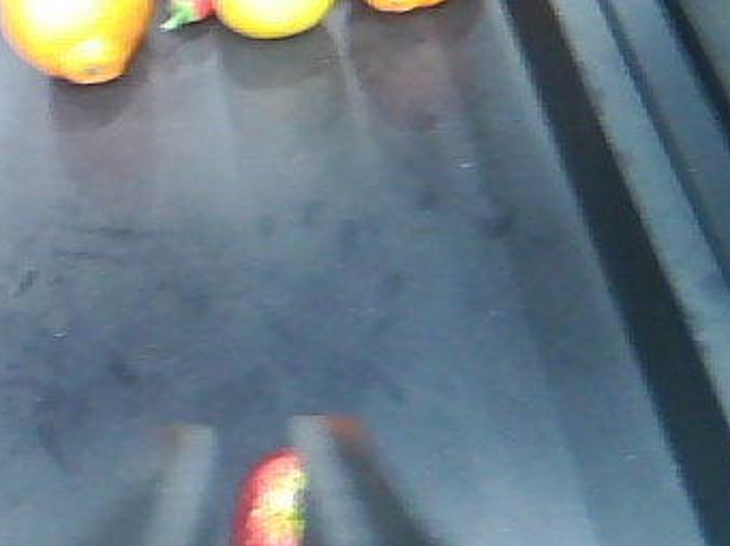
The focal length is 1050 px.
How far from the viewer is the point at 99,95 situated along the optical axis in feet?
2.151

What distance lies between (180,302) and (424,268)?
13.3 cm

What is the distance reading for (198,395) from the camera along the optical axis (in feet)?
1.757

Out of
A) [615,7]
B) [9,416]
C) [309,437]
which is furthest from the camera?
[615,7]

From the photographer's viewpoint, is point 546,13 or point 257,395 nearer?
point 257,395

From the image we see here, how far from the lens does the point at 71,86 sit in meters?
0.660

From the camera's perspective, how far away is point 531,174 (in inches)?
24.14

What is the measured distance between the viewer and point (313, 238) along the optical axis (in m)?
0.590

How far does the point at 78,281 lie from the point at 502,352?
9.08 inches

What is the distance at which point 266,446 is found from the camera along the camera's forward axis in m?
0.518

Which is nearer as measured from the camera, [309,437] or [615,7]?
[309,437]

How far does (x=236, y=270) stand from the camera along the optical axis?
57.8 cm

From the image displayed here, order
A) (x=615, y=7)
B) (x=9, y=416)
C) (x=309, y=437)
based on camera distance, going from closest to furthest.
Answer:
(x=309, y=437) < (x=9, y=416) < (x=615, y=7)

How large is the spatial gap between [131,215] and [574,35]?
26.4 centimetres

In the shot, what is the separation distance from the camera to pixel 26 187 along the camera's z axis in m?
0.613

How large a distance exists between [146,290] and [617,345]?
0.246m

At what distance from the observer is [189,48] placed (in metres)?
0.676

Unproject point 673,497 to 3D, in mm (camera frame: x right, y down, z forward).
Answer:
(138, 101, 505)

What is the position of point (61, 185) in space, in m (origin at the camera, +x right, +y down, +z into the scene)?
(-0.180, -0.052, 0.614)

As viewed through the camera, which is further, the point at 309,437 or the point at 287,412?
the point at 287,412

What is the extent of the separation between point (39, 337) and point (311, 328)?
14.5 cm

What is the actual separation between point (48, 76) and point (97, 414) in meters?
0.250

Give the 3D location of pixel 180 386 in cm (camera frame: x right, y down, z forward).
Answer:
(-9.4, 5.8, 53.8)
